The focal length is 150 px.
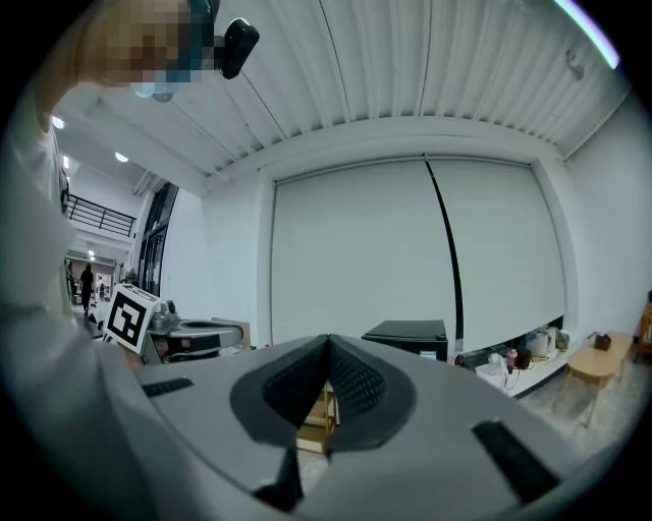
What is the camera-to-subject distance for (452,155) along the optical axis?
1.226 meters

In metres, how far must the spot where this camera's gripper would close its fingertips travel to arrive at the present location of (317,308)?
1.319

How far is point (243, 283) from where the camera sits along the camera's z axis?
1.367 metres

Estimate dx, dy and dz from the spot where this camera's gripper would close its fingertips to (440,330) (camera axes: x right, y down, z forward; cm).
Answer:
(53.6, 28.2, 49.4)

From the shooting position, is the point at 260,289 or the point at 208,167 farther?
the point at 208,167

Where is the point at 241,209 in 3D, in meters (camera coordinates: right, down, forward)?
(-0.988, -0.577, 1.551)

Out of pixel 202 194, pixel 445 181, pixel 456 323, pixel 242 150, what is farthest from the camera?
pixel 202 194

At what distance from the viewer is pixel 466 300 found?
1045mm

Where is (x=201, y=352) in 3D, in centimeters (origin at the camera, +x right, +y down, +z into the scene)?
(-16.5, 11.9, 14.5)

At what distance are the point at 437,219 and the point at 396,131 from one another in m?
0.968

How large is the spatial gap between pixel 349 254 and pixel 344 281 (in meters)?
0.242

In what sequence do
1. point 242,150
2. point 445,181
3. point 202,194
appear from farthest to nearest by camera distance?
point 202,194 → point 242,150 → point 445,181

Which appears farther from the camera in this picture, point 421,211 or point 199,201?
point 199,201

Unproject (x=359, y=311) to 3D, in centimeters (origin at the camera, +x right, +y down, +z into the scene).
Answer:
(25.5, 44.8, 127.3)

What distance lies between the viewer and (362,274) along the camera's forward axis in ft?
4.335

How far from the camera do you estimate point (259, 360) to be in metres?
0.063

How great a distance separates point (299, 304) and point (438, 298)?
1256mm

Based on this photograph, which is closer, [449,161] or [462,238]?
[462,238]

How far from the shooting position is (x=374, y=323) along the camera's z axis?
122.8cm

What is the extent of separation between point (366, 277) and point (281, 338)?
101.5 centimetres

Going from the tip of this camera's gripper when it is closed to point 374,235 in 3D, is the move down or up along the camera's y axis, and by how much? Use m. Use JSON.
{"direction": "up", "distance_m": 0.276}

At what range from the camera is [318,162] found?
1487 mm

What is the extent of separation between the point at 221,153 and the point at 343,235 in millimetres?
1847

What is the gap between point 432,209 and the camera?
49.60 inches

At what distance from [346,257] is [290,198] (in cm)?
92.9

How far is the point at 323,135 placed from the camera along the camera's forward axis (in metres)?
1.354

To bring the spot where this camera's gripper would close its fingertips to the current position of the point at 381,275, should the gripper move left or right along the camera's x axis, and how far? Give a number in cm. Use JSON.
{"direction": "right", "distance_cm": 45.5}
